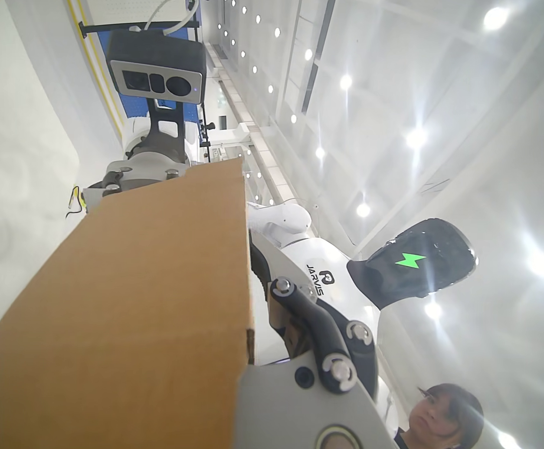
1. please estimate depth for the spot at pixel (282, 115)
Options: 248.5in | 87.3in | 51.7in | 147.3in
248.5in
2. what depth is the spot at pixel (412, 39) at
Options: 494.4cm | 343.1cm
343.1cm
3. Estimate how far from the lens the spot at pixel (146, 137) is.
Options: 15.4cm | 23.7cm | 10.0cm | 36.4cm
23.7cm
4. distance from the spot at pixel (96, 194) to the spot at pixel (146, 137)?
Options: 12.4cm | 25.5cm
12.4cm
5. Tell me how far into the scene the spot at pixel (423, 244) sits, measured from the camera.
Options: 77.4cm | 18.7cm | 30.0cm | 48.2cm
48.2cm
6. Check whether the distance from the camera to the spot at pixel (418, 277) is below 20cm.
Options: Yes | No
No
